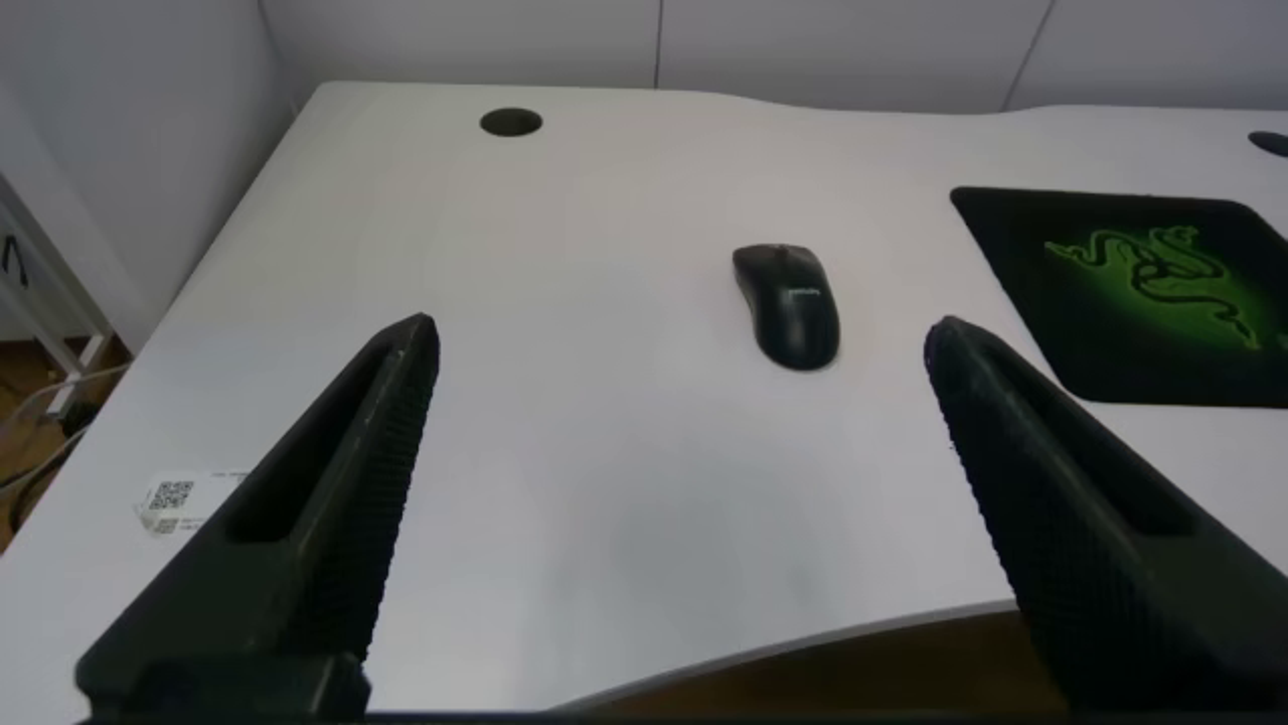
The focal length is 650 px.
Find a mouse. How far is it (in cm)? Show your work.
Pixel: (779, 272)
Opposite edges: (753, 317), (829, 291)
Span in the image = sqrt((829 - 753)^2 + (317 - 291)^2) = 80 px
Actual span: about 5.1 cm
Distance from the camera = focal length * actual span / span in the image = 650 * 5.1 / 80 = 41.4 cm
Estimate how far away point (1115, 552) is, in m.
0.08
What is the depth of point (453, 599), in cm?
30.0
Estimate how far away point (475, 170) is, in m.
0.56
